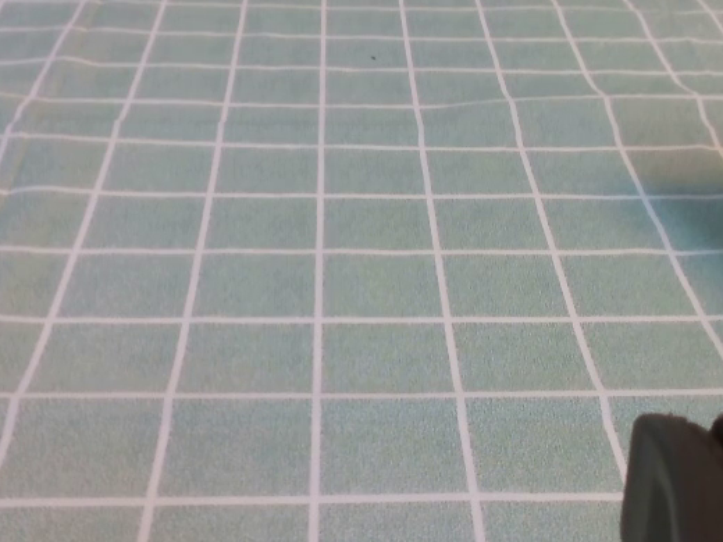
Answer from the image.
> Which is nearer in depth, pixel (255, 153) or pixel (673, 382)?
Going with pixel (673, 382).
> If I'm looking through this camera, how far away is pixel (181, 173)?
About 0.377 m.
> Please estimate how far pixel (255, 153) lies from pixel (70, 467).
Roughly 0.180 m.
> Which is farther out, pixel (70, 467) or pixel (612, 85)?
That's pixel (612, 85).
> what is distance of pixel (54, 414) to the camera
Around 0.270 m.
